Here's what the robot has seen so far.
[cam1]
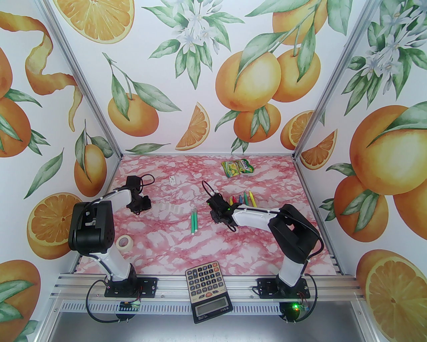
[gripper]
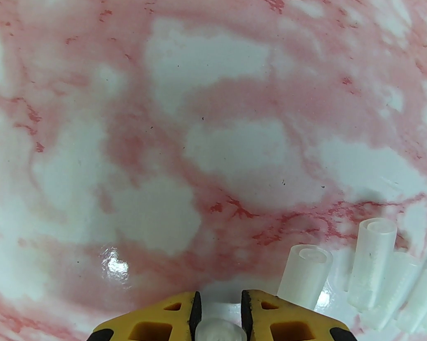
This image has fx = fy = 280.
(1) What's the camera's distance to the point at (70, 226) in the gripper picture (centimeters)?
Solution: 8.3 cm, roughly.
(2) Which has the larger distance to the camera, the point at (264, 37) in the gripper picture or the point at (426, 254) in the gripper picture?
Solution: The point at (426, 254) in the gripper picture sits farther back.
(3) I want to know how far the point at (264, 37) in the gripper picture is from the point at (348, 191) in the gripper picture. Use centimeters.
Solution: 5.9 cm or so.
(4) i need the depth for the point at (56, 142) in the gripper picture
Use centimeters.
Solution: It's about 7.7 cm away.
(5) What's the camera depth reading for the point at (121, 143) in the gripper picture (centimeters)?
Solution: 8.0 cm or so.
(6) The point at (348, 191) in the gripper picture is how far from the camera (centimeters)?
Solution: Roughly 9.0 cm.
